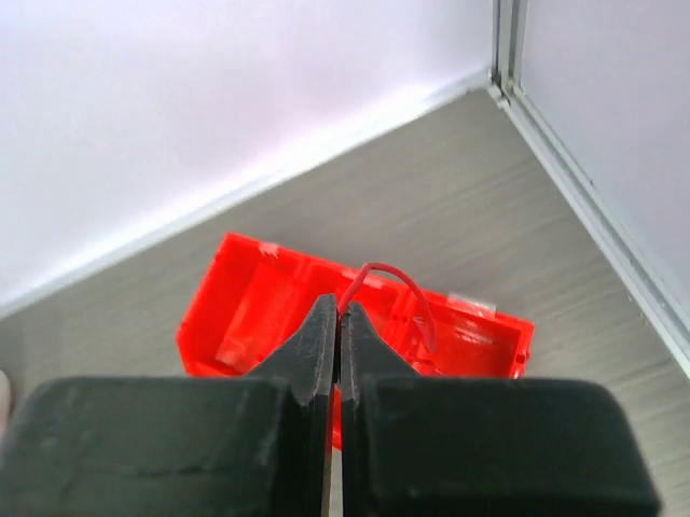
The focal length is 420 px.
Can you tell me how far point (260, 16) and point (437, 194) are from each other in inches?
11.44

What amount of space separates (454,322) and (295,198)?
11.43 inches

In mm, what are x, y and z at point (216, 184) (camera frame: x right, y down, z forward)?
(-197, -111, 637)

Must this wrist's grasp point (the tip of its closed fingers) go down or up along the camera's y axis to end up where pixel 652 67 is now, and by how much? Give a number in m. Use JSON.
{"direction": "up", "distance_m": 0.177}

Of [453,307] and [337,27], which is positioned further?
[337,27]

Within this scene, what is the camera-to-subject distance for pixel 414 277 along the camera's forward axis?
1.682 feet

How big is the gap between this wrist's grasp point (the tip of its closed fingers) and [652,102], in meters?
0.38

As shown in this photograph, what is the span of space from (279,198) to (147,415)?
1.968ft

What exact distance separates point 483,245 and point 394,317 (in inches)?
6.32

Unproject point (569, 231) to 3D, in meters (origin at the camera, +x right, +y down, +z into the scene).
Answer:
(0.256, -0.031, 0.481)

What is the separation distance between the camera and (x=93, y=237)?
2.127 feet

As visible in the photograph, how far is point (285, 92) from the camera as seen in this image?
536 mm

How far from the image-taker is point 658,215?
0.42 meters

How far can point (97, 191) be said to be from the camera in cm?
57.6

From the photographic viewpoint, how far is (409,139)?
1.940 ft

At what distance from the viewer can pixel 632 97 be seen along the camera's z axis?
1.265 feet

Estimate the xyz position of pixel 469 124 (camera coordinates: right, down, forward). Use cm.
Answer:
(16.7, -18.2, 57.3)

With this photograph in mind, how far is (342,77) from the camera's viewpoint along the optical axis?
54.4 centimetres

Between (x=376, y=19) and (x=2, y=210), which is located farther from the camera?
(x=2, y=210)

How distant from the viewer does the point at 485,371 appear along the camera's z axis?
449mm

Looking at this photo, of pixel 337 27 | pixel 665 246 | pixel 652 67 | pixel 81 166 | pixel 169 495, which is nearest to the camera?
pixel 169 495

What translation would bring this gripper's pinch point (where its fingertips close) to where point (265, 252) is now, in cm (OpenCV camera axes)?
(-9.2, -2.4, 34.5)

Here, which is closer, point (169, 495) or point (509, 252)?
point (169, 495)

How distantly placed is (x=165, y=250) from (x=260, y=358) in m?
0.25

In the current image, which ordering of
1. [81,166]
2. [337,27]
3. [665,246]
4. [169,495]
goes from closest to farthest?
[169,495] < [665,246] < [337,27] < [81,166]

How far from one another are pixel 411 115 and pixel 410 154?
2.68 inches

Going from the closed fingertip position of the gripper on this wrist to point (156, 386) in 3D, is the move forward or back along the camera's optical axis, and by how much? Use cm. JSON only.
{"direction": "back", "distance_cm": 11.5}
